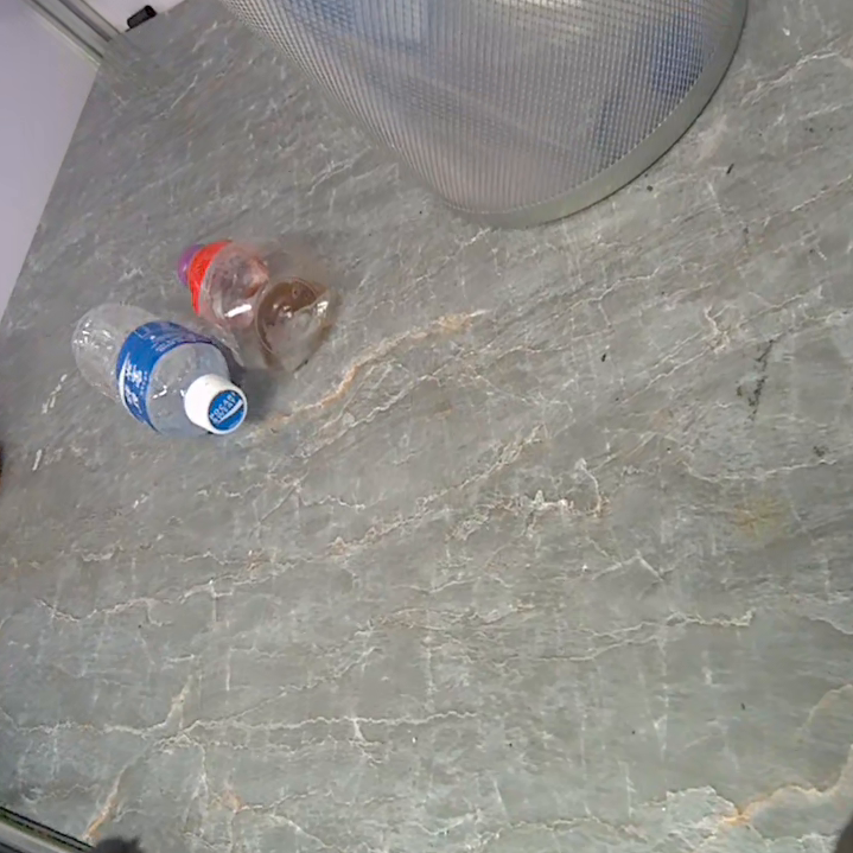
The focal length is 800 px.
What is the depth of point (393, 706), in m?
0.39
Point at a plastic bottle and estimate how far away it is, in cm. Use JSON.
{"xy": [139, 356], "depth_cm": 49.9}
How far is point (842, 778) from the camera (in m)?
0.28
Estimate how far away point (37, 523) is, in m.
0.62
